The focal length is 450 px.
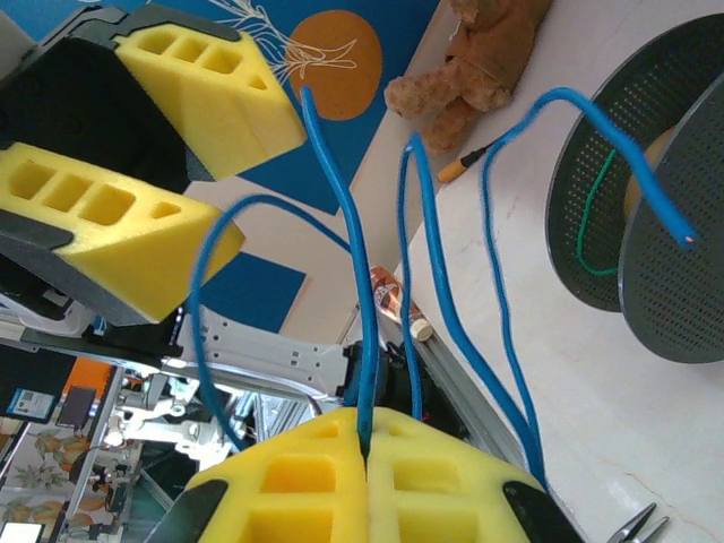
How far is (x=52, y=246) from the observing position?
103 millimetres

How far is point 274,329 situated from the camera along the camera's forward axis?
2.880 feet

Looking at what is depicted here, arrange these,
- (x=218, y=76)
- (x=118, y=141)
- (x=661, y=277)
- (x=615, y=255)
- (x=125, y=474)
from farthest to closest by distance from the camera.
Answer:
(x=125, y=474) > (x=615, y=255) > (x=661, y=277) > (x=118, y=141) > (x=218, y=76)

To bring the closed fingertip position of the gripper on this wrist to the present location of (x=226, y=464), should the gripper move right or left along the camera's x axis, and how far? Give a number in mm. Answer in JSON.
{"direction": "left", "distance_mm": 22}

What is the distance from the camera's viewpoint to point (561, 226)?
0.931 feet

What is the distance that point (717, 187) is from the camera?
0.220 meters

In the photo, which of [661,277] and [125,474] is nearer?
[661,277]

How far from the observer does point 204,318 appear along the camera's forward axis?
0.474 m

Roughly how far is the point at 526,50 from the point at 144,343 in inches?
25.18

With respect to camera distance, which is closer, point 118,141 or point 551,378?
point 118,141

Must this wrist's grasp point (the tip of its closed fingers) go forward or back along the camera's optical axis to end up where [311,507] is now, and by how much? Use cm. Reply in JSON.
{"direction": "back", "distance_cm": 3.5}

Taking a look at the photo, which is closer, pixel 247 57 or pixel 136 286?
pixel 136 286

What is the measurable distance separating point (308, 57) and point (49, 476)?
432.0cm

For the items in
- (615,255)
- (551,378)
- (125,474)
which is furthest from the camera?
(125,474)

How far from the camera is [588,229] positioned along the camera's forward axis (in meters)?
0.290

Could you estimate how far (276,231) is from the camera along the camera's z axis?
79.4 centimetres

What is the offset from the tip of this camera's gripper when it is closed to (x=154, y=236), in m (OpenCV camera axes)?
(-0.050, -0.042, 0.011)

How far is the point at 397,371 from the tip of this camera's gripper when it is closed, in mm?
487

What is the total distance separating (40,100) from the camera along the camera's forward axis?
0.449 ft

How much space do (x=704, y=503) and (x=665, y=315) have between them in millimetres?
165

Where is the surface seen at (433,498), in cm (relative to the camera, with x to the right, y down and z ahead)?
(1.0, 3.1, 6.0)

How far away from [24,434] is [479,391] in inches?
164.24

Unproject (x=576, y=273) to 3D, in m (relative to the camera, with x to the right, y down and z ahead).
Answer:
(0.149, 0.001, 0.303)

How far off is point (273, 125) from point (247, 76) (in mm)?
16

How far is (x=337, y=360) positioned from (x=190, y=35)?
1.401 feet

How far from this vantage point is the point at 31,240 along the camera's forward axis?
104mm

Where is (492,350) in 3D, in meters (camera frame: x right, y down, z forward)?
(0.161, 0.095, 0.537)
